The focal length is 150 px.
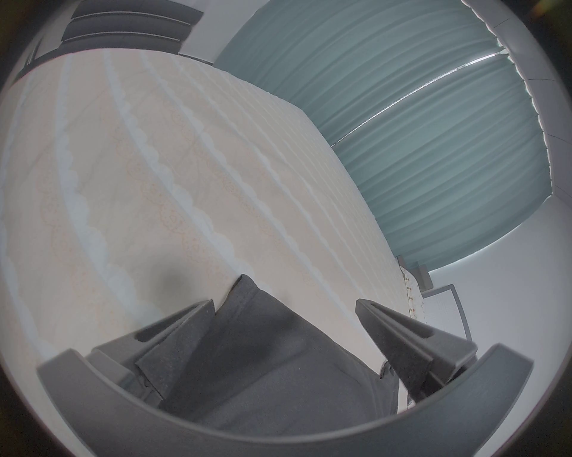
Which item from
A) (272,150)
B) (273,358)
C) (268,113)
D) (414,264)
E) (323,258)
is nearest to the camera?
(273,358)

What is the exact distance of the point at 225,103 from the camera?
0.240 metres

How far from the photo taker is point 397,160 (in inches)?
40.57

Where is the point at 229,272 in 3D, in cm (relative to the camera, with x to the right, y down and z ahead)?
(-4.8, 3.7, 12.5)

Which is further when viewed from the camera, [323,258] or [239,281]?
[323,258]

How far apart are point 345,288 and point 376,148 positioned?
1269 millimetres

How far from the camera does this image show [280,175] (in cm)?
26.1

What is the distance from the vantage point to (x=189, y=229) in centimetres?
11.5

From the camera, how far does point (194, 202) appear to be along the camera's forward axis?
0.417 feet

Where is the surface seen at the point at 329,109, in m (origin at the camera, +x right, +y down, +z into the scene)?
(0.360, -0.985, 1.058)

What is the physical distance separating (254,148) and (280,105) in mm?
512

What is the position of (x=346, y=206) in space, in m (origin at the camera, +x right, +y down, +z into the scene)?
(0.206, -0.075, 0.505)

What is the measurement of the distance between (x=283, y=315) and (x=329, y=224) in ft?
0.768

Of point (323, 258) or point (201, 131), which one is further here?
point (323, 258)

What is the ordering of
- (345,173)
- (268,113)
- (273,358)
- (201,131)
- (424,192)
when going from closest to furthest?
(273,358) < (201,131) < (268,113) < (345,173) < (424,192)

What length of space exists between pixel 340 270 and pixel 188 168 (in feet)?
0.916

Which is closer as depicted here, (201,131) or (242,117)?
(201,131)

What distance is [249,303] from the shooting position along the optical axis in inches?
4.62

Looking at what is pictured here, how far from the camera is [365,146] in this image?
3.563ft

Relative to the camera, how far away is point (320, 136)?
885mm

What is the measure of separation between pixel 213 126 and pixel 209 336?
25.0 centimetres

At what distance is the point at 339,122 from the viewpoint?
107.6cm

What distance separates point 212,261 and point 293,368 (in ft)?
0.398
